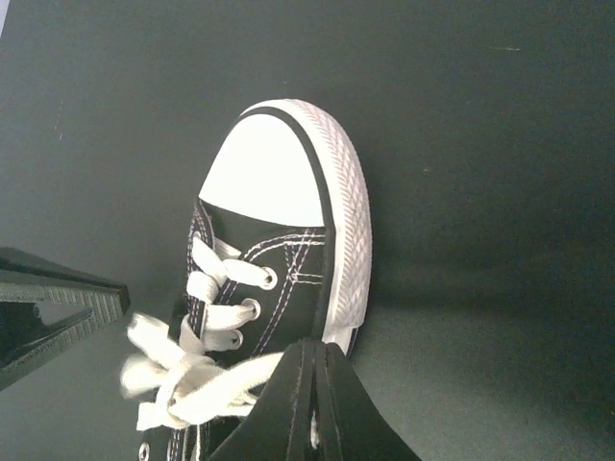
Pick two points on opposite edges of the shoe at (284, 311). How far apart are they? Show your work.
Real size ≈ 8.4 cm
Edge pixels: (186, 262), (352, 346)
Size in pixels = √((352 - 186)² + (346 - 262)²) = 186 px
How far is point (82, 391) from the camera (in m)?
0.27
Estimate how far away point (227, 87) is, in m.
0.24
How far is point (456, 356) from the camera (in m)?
0.14
